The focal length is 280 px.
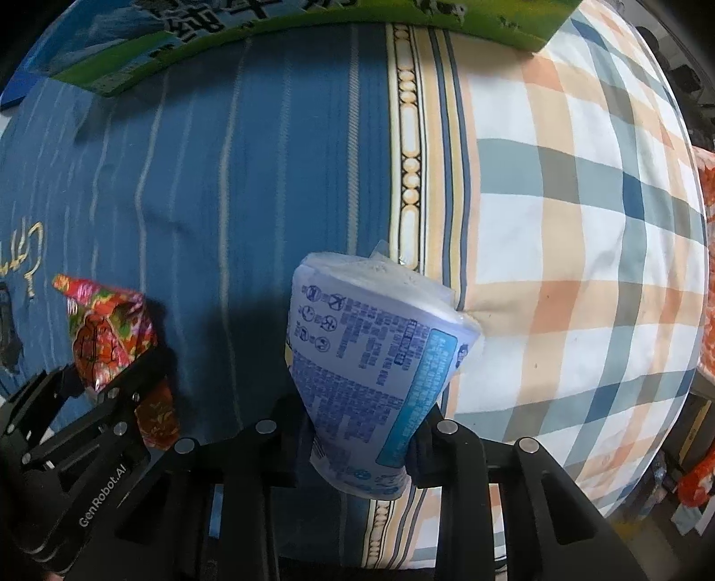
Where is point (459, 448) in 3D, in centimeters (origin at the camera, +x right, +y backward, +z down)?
(2.9, -6.5, 4.0)

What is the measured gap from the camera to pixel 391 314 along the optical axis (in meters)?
0.069

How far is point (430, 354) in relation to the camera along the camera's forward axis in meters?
0.070

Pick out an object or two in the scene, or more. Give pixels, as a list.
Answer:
- plaid cloth [581, 223]

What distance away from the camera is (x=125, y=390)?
0.289 ft

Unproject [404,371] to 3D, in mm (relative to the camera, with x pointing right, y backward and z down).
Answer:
(13, -71, 18)

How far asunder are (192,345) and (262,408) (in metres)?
0.049

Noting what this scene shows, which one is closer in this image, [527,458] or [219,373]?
[527,458]

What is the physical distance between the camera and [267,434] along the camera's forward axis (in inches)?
2.82

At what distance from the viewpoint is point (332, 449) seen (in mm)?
85

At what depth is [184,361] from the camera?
0.126 meters

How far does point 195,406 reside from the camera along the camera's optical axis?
0.429ft

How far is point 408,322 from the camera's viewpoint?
69 mm

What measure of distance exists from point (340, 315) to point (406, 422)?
3.7 centimetres

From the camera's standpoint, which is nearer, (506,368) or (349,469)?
(349,469)

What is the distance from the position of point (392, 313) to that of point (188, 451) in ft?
0.238

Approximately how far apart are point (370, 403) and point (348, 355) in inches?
0.63
